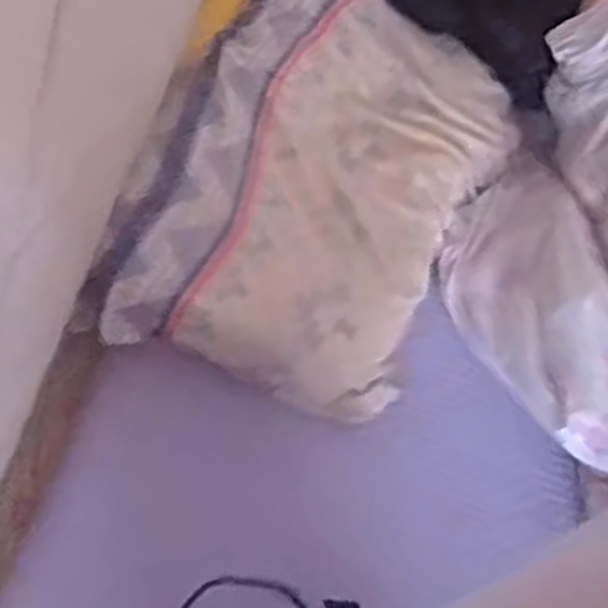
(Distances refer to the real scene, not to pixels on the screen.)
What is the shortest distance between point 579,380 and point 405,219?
241mm

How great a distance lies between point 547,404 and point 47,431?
1.713 ft

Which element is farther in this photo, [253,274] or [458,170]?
[458,170]

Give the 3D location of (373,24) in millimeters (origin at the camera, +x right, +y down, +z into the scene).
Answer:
(76, -308, 1085)

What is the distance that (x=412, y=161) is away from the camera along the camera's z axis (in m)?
1.108

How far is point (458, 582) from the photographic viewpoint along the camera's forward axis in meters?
1.071

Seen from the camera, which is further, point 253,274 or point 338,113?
point 338,113

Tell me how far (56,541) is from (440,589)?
1.345ft

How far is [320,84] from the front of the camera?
42.70 inches

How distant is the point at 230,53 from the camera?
3.463ft

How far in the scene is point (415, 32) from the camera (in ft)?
3.647

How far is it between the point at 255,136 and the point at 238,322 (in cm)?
21.2

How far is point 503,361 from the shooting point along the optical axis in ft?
3.521

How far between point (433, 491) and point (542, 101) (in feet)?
1.470

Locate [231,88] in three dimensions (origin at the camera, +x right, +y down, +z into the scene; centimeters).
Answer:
(-7.7, -23.0, 104.3)

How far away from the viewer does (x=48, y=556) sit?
3.371 feet

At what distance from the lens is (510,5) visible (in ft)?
3.627

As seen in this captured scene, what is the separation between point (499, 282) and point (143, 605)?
51.3cm

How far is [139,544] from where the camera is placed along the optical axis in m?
1.050

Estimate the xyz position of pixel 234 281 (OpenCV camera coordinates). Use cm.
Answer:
(-6.9, -2.3, 98.1)
